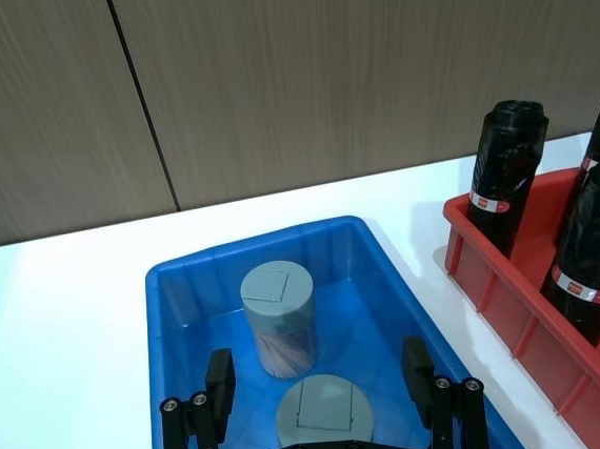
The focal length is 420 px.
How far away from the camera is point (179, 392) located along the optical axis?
10.25 inches

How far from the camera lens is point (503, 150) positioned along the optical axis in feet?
0.927

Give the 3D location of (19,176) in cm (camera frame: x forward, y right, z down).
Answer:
(42.0, -28.7, -4.9)

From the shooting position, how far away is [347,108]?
0.464 m

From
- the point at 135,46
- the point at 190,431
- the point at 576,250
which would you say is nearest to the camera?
the point at 190,431

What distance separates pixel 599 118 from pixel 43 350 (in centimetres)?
49.9

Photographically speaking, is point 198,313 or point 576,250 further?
point 198,313

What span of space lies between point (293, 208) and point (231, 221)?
0.073 m

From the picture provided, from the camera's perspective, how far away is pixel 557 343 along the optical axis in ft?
0.870

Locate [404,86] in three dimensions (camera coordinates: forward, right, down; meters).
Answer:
(0.465, 0.118, -0.156)

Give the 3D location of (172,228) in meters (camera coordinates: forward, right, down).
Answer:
(0.465, -0.143, 0.005)

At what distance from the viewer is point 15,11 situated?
0.337 metres

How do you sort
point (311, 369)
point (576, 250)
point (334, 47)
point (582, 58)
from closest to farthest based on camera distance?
point (576, 250)
point (311, 369)
point (334, 47)
point (582, 58)

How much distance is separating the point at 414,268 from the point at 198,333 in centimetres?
20.7

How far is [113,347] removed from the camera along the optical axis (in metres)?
0.347

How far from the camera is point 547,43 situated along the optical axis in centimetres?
47.3

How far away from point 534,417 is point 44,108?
18.91 inches

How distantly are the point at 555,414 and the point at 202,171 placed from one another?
0.390 meters

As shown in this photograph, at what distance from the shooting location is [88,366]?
0.334 meters

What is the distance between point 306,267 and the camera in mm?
353

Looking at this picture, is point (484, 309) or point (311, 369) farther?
point (484, 309)

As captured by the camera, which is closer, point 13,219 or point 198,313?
point 198,313

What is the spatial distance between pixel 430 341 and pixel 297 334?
8.3 cm
